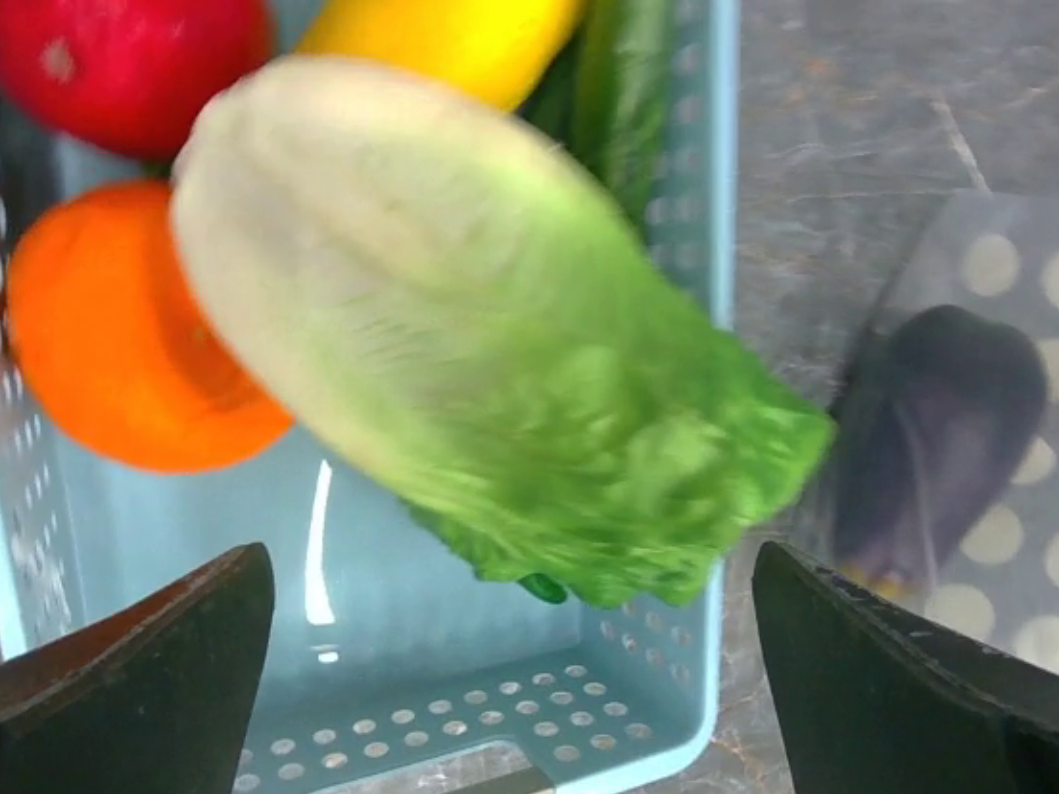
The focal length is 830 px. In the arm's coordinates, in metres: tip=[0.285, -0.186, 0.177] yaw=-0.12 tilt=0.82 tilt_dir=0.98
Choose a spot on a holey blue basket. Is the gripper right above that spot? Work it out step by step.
Holey blue basket: at (465, 768)
Going straight down, the gripper lands at: (394, 495)
Offset right in the picture ≈ 0.039 m
Offset up in the picture ≈ -0.113 m
Picture right, in the arm's axes = (cos(yaw), sin(yaw)) = (cos(-0.12), sin(-0.12)) = (0.993, -0.120)
Picture up, in the arm's axes = (-sin(yaw), cos(yaw)) = (0.120, 0.993)
Move = offset right * picture right + offset up * picture up = 0.039 * (0.993, -0.120) + (-0.113) * (0.120, 0.993) = (0.025, -0.117) m
Goal = tip + move = (0.285, -0.186) + (0.025, -0.117) = (0.310, -0.303) m
Distance to move = sqrt(0.025^2 + (-0.117)^2) = 0.120 m
Lined up (within 0.02 m)? 0.120 >= 0.02, so no
